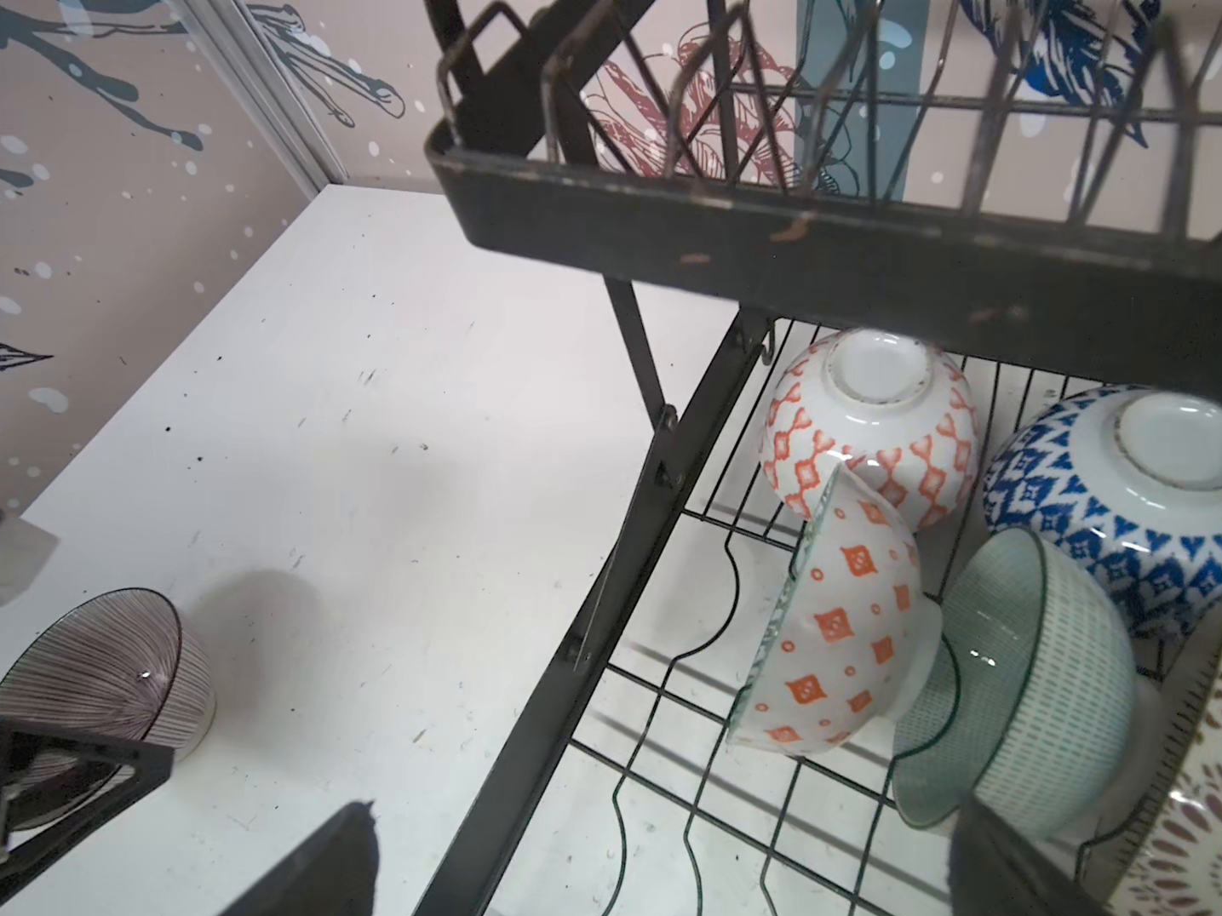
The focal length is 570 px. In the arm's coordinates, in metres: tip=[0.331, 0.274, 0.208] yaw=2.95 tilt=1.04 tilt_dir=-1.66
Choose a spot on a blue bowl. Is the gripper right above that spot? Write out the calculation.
Blue bowl: at (1134, 495)
Where the gripper would land: (738, 874)
Error right in the image ≈ 0.168 m
Error up in the image ≈ 0.118 m
Image right, in the arm's axes = (cos(yaw), sin(yaw)) = (cos(2.95), sin(2.95)) = (-0.982, 0.190)
Image up, in the arm's axes = (-sin(yaw), cos(yaw)) = (-0.190, -0.982)
Move = error right × image right + error up × image up = 0.168 × (-0.982, 0.190) + 0.118 × (-0.190, -0.982) = (-0.187, -0.084) m
Goal = tip + move = (0.331, 0.274) + (-0.187, -0.084) = (0.144, 0.190) m
Distance to move = √((-0.187)² + (-0.084)²) = 0.205 m
Lined up (within 0.02 m)? 0.205 ≥ 0.02, so no
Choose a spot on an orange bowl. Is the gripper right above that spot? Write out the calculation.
Orange bowl: at (869, 424)
Where the gripper would land: (738, 874)
Error right in the image ≈ 0.073 m
Error up in the image ≈ 0.163 m
Image right, in the arm's axes = (cos(yaw), sin(yaw)) = (cos(2.95), sin(2.95)) = (-0.982, 0.190)
Image up, in the arm's axes = (-sin(yaw), cos(yaw)) = (-0.190, -0.982)
Move = error right × image right + error up × image up = 0.073 × (-0.982, 0.190) + 0.163 × (-0.190, -0.982) = (-0.103, -0.146) m
Goal = tip + move = (0.331, 0.274) + (-0.103, -0.146) = (0.228, 0.128) m
Distance to move = √((-0.103)² + (-0.146)²) = 0.179 m
Lined up (within 0.02 m)? 0.179 ≥ 0.02, so no
